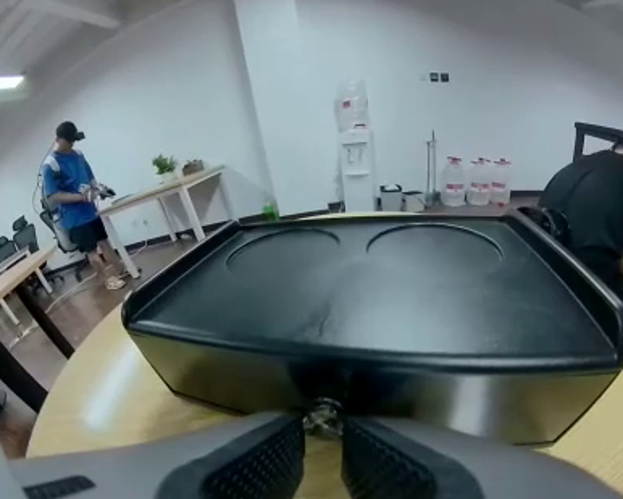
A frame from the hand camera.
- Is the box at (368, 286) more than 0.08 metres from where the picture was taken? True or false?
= True.
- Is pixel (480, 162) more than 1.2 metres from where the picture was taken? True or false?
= True.
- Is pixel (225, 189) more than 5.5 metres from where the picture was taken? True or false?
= False.
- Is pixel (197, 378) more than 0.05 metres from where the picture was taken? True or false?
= True.
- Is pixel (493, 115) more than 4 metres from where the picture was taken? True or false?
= False.
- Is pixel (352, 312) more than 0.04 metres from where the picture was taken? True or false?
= True.
